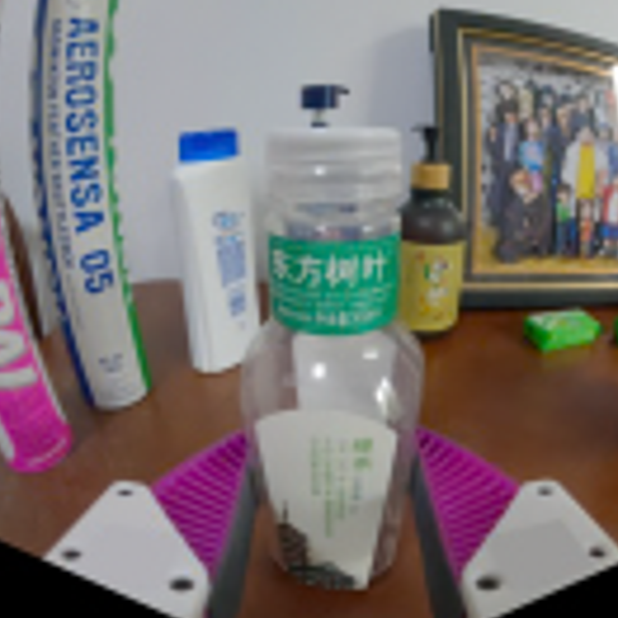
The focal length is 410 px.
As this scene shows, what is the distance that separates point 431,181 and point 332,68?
8.29 inches

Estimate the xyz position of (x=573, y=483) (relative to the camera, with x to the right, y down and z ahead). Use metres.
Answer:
(0.168, 0.120, 0.210)

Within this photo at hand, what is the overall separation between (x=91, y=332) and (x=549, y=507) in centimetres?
29.0

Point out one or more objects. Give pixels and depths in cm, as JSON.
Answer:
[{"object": "brown wooden table", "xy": [610, 431], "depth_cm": 24.2}, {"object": "green label", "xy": [337, 285], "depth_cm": 10.1}]

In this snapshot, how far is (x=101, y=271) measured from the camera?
260 millimetres

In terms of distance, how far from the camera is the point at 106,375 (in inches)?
11.34

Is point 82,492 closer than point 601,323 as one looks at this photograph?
Yes

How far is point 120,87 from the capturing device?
451 mm

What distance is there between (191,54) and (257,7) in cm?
10.2

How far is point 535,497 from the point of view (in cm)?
8.8

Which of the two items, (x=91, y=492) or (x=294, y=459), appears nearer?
(x=294, y=459)

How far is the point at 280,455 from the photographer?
116 millimetres

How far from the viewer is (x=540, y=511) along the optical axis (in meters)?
0.08

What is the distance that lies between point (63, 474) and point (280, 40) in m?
0.49

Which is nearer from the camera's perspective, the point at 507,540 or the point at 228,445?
the point at 507,540

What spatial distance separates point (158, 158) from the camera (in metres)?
0.49

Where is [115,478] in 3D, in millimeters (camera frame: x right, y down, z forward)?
(-129, 115, 235)

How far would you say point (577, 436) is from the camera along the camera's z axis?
247 mm
